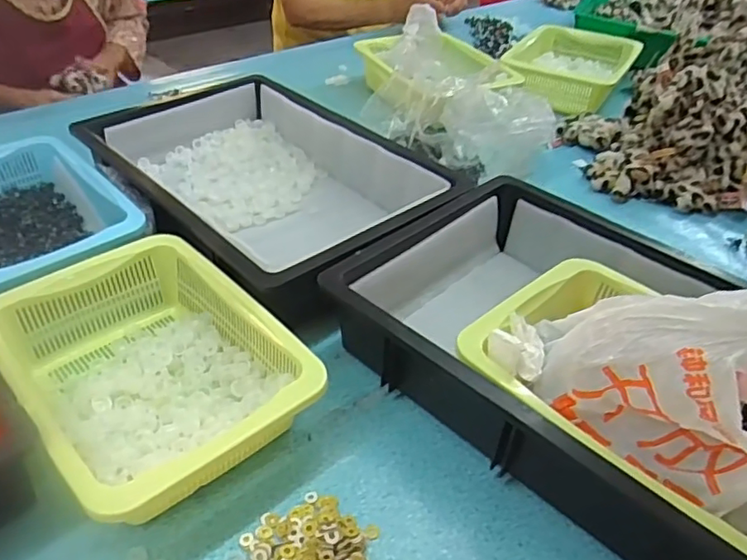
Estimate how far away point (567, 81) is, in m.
1.164
